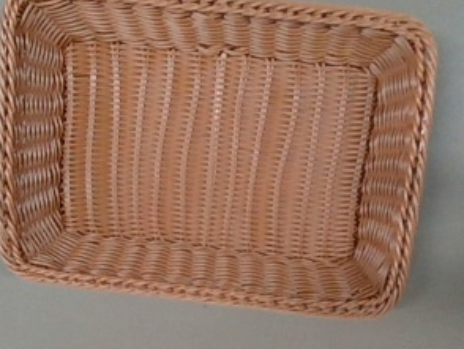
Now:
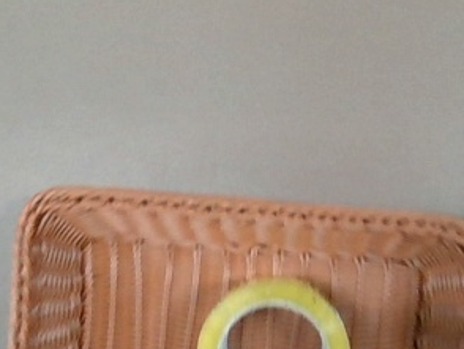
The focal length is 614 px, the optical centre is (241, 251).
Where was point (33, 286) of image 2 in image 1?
[18, 77]
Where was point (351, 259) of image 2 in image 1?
[312, 63]
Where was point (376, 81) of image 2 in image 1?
out of view
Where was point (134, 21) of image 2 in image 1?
out of view
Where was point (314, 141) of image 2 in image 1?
out of view
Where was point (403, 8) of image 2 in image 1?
out of view
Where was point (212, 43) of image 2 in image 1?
out of view
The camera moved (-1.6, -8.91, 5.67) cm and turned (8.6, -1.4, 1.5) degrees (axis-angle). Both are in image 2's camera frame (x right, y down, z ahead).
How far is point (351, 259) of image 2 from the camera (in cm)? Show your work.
Match in image 1: (312, 63)
Lens distortion: small
Corrected for the turn = (312, 63) rotated by (-8.6, 1.4, -1.5) degrees = (321, 158)
Parallax in y = 158 - 259 = -101 px
Pixels from centre = 158 - 251 = -93 px
Depth = (focal length * move down - pixels from centre * move ahead) / parallax = (614 * (-8.91) - (-93) * 5.67) / (-101) = (-5470.74 - (-527.31)) / (-101) = -4943.43 / (-101) = 48.9 cm
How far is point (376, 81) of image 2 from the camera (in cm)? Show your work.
Match in image 1: out of view, so can't triangulate
Depth: about 49.0 cm
